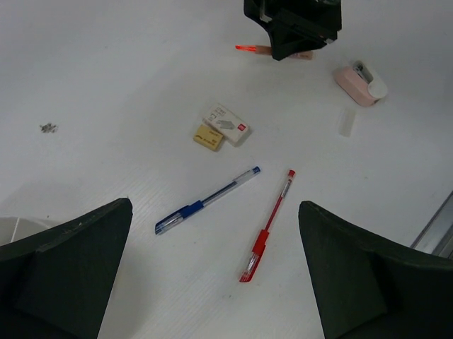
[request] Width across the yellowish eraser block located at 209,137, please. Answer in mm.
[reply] 25
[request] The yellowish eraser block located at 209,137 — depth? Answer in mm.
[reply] 349
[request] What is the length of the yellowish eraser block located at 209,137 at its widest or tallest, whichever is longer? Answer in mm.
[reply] 36
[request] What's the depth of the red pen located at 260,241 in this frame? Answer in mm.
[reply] 325
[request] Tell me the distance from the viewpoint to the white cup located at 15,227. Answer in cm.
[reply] 24.1
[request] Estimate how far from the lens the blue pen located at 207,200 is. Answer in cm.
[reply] 33.8
